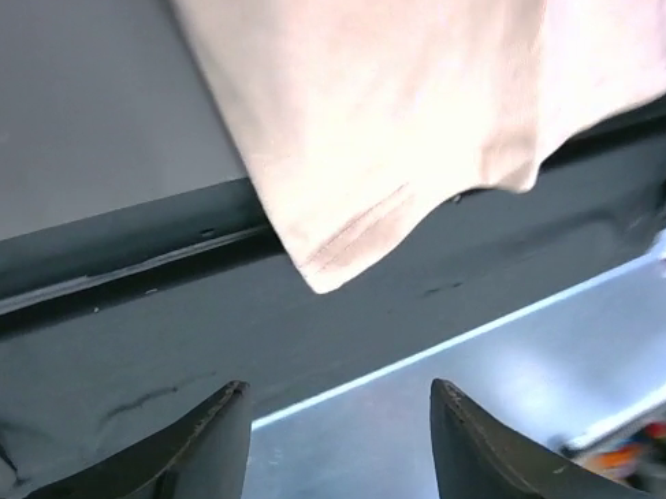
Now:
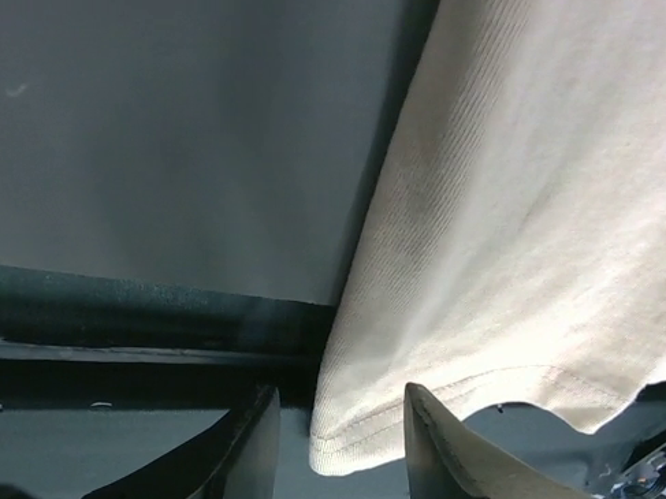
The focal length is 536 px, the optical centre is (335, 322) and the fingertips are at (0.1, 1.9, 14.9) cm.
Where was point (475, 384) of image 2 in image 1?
[411, 189]
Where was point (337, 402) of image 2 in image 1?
[294, 237]
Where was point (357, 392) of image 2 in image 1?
[307, 225]
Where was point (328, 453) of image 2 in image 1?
[312, 275]
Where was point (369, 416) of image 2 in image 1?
[331, 240]
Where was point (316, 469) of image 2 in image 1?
[314, 290]
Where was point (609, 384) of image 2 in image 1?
[517, 143]
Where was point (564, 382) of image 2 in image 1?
[488, 156]
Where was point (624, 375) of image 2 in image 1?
[523, 130]
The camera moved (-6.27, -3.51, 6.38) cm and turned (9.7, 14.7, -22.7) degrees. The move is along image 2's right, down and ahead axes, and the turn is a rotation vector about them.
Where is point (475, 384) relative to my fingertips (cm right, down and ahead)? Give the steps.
Match in image 1: (411, 189)
Lens distortion: small
Without the rotation = (411, 189) rotated by (-9.7, -14.7, 22.7) degrees = (302, 293)
Shift in x = 302 - 475 = -173 px
Pixels from centre = 302 - 335 = -33 px
Depth = (focal length · move right - pixels from centre · move ahead) / shift = (536 · (-6.27) - (-33) · 6.38) / (-173) = (-3360.72 - (-210.54)) / (-173) = -3150.18 / (-173) = 18.2 cm
Right of the camera = (x - centre x) · depth / focal length = (475 - 335) · 18.2 / 536 = 4.8 cm
Down from the camera = (y - centre y) · depth / focal length = (384 - 322) · 18.2 / 536 = 2.1 cm
From the fingertips = (right, down, depth) - fingertips = (4.8, 2.1, 18.2) - (0.1, 1.9, 14.9) = (4.7, 0.2, 3.3) cm
Would the fingertips close on that exact spot? no
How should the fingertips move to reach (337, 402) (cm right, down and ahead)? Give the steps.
Match in image 1: (294, 237)
Lens distortion: small
Without the rotation = (294, 237) rotated by (-9.7, -14.7, 22.7) degrees = (175, 288)
Shift in x = 175 - 337 = -162 px
Pixels from centre = 175 - 335 = -160 px
Depth = (focal length · move right - pixels from centre · move ahead) / shift = (536 · (-6.27) - (-160) · 6.38) / (-162) = (-3360.72 - (-1020.8)) / (-162) = -2339.92 / (-162) = 14.4 cm
Right of the camera = (x - centre x) · depth / focal length = (337 - 335) · 14.4 / 536 = 0.1 cm
Down from the camera = (y - centre y) · depth / focal length = (402 - 322) · 14.4 / 536 = 2.1 cm
From the fingertips = (right, down, depth) - fingertips = (0.1, 2.1, 14.4) - (0.1, 1.9, 14.9) = (0.0, 0.2, -0.5) cm
Would the fingertips close on that exact spot? yes
